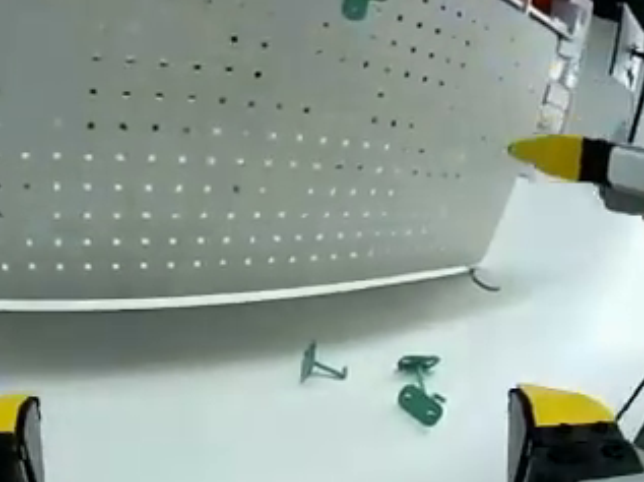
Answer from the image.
Operator: Can you tell how far point column 84, row 275 is from the camera? No need to be exact.
Robot: about 342 mm
Operator: How much depth separates point column 29, row 391 from point column 447, row 350? No need to be exact.
Robot: about 196 mm
Operator: If I'm looking through this camera, how far away is point column 66, row 338? No need to be exact.
Robot: about 321 mm
Operator: Find the distance between the pegboard at column 208, row 100 and the camera. No need to be exact.
Robot: about 317 mm
Operator: Give the depth of point column 464, row 64 relative to the camera. No need to be exact.
Robot: about 426 mm
Operator: Is point column 425, row 228 nearer to the camera than point column 449, row 350, or the other way round?
Robot: point column 449, row 350
